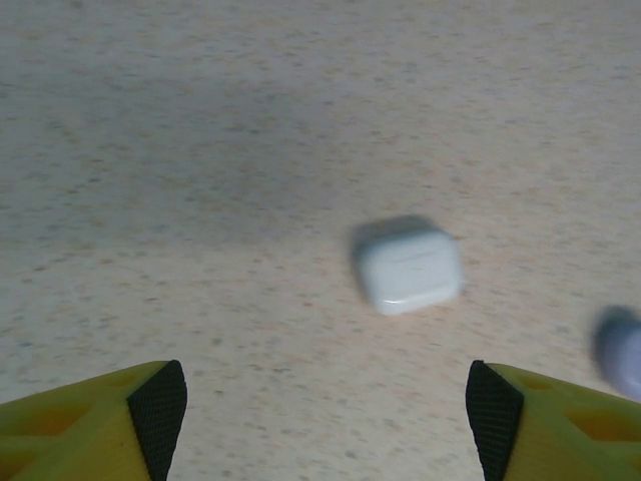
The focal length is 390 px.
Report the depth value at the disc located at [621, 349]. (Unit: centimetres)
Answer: about 23.8 cm
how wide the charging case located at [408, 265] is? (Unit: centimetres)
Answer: about 5.9 cm
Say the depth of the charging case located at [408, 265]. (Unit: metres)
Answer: about 0.218 m
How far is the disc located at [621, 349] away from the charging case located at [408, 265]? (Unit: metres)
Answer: about 0.148 m
